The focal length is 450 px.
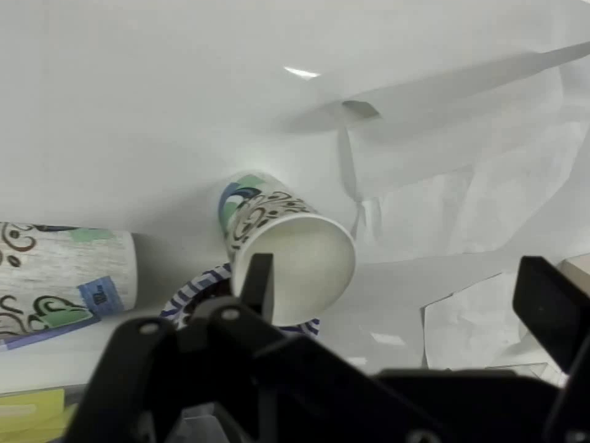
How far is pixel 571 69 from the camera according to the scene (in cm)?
44.5

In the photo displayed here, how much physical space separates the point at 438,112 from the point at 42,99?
31.6 centimetres

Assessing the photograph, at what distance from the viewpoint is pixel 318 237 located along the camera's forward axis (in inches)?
11.76

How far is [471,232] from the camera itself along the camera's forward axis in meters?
0.500

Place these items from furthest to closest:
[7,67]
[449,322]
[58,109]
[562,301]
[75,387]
[449,322]
[75,387]
[58,109]
[7,67]
[562,301]

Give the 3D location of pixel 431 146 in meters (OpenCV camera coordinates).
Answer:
(0.129, -0.071, 0.423)

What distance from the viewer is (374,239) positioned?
45.5 cm

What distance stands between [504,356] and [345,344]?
281mm

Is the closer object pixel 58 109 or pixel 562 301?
pixel 562 301

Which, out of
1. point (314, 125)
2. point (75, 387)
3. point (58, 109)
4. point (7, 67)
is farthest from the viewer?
point (75, 387)

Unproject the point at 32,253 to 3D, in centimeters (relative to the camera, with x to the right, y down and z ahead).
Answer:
(-16.5, 2.0, 28.9)

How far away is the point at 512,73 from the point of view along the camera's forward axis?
16.40 inches

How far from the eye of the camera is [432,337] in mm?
564

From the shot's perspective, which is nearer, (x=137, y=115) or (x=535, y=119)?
(x=137, y=115)

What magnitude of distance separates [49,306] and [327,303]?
7.19 inches

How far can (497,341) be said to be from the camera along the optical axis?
61.8 cm

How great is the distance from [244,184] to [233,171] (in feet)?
0.091

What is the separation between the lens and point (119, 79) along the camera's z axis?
0.311 m

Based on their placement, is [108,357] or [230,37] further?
[230,37]

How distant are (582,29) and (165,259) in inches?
17.48

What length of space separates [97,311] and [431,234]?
33.1 cm

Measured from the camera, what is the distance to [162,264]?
0.388 meters

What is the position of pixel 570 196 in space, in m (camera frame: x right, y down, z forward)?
(0.333, -0.030, 0.535)
